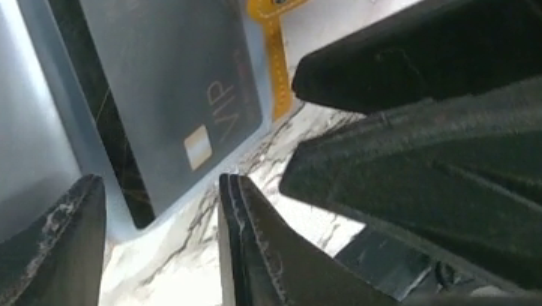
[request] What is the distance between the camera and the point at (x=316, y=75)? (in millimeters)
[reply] about 183 millimeters
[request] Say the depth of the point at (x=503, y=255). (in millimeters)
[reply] about 159 millimeters
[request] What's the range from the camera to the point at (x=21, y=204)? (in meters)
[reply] about 0.12 meters
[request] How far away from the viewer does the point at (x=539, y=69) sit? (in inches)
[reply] about 7 inches
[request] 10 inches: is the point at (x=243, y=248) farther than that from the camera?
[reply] no
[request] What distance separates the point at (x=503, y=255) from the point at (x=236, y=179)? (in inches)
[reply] about 3 inches
